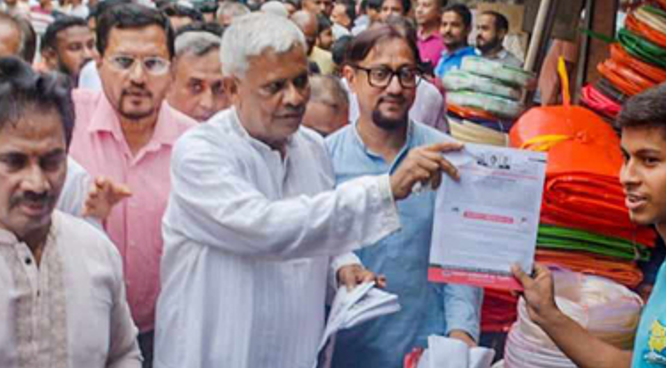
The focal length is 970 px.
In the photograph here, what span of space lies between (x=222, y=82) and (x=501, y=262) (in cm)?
216

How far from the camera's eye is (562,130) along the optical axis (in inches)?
132

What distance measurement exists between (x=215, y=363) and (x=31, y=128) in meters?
1.00

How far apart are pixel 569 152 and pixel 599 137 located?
0.77 ft

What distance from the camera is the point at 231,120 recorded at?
9.78 ft

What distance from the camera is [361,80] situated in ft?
10.8

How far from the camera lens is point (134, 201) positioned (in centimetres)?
359

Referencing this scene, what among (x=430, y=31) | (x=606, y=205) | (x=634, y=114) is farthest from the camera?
(x=430, y=31)

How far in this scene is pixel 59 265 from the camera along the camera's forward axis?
2.34 metres

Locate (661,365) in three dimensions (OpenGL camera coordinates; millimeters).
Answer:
(720, -396, -2077)

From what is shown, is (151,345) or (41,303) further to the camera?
(151,345)

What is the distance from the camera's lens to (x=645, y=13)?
400 cm

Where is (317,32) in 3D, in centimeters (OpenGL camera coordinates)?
(-12, 119, -779)

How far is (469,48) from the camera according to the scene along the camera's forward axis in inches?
284

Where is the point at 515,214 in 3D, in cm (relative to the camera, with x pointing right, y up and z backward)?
(50, -8, -262)

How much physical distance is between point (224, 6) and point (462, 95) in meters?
4.74

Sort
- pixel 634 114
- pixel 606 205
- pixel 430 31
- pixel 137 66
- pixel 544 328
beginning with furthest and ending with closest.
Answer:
pixel 430 31 → pixel 137 66 → pixel 606 205 → pixel 544 328 → pixel 634 114

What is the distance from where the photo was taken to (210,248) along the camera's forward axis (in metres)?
2.90

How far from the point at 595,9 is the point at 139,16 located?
566cm

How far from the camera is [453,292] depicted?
3.19 m

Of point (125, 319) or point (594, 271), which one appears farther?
point (594, 271)

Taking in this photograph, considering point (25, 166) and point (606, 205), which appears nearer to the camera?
point (25, 166)

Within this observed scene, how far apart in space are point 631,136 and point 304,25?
5556 mm
